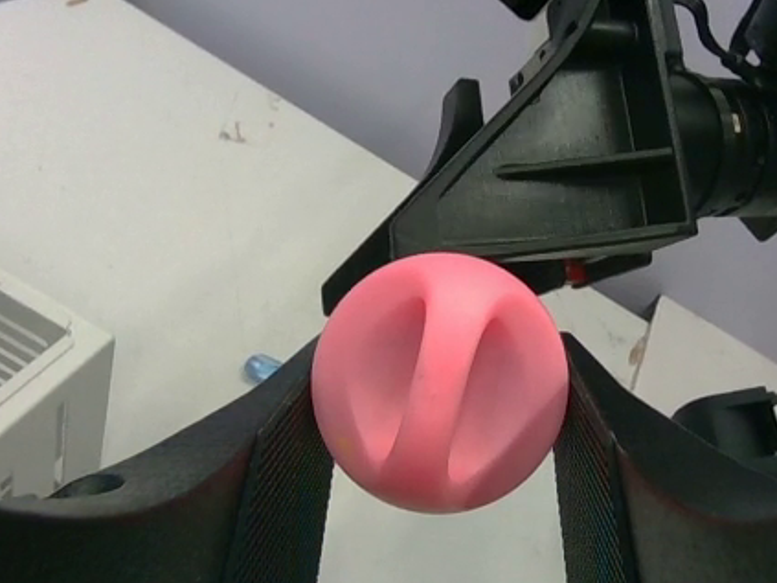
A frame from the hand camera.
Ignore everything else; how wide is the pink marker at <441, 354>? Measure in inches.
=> 1.6 in
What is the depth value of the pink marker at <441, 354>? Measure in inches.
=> 4.1 in
